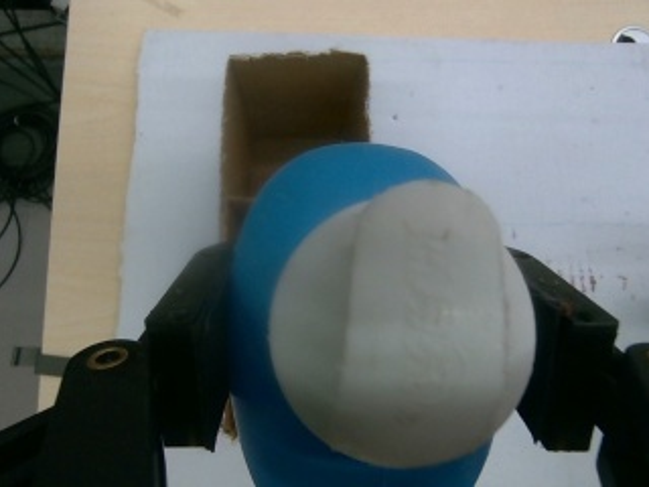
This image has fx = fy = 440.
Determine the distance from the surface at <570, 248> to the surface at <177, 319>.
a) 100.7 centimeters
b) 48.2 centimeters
b
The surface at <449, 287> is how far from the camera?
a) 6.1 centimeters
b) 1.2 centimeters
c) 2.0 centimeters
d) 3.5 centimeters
a
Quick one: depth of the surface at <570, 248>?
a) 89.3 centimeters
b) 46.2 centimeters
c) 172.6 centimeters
b
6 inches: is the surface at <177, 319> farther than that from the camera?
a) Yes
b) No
b
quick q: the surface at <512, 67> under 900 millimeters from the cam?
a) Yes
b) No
a
